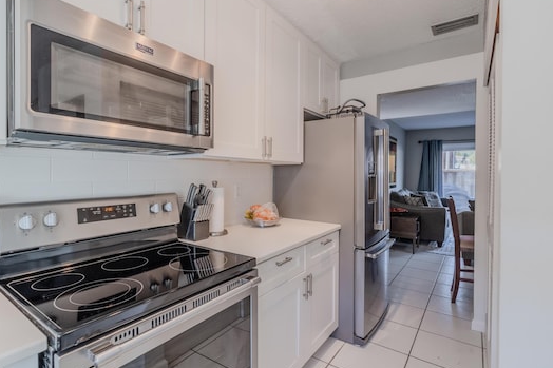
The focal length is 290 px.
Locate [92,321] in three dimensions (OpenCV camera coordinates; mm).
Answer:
(-471, 350, 737)

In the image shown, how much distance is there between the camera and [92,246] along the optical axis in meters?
1.26

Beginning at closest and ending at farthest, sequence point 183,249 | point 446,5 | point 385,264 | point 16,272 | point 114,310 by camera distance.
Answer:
point 114,310, point 16,272, point 183,249, point 446,5, point 385,264

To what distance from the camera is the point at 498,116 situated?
3.38 feet

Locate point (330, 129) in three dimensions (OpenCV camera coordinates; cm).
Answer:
(41, -42, 221)

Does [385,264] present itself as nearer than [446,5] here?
No

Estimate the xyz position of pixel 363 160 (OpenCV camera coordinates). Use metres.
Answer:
(0.61, -0.17, 2.07)

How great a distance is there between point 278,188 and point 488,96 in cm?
176

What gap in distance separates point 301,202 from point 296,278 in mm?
774

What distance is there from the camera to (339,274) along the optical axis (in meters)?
2.19

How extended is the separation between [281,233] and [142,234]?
81cm

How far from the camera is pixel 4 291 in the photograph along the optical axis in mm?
940

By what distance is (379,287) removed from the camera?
7.73ft

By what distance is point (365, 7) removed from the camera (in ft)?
6.59

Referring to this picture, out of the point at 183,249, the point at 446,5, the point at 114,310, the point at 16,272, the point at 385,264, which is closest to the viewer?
the point at 114,310

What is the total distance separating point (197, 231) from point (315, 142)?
1.16 m

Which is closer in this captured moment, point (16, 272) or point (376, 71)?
point (16, 272)

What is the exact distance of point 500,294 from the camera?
3.04ft

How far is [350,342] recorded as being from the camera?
7.16 feet

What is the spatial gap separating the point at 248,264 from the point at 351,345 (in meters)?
1.37

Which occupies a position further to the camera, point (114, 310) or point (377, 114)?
point (377, 114)

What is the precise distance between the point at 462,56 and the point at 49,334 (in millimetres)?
3079

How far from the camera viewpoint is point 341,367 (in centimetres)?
191
